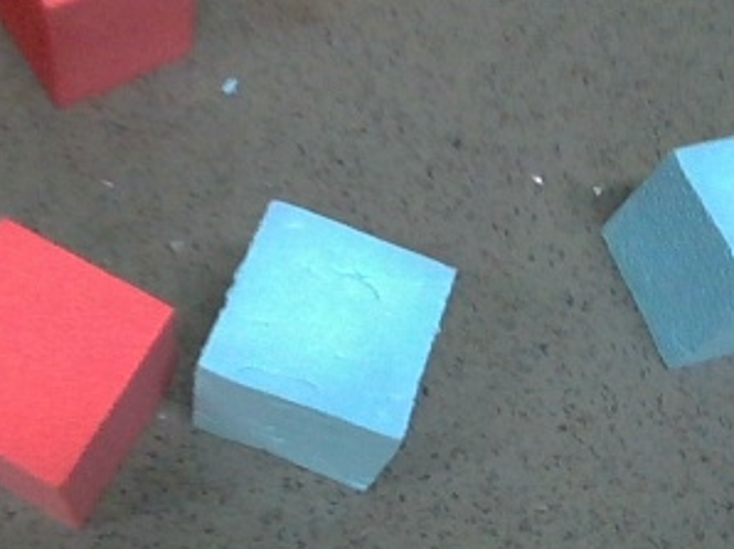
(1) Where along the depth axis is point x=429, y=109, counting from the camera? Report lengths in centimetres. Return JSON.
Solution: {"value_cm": 40.2}
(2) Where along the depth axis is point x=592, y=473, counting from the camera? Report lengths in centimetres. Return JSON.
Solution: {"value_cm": 34.4}
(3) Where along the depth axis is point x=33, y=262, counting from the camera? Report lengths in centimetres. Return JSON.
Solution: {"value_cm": 27.1}
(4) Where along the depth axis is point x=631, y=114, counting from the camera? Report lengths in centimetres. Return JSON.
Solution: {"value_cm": 42.2}
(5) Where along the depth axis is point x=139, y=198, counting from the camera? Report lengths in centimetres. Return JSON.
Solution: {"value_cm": 35.6}
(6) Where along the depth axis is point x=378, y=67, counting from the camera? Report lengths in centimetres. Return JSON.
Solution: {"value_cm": 40.7}
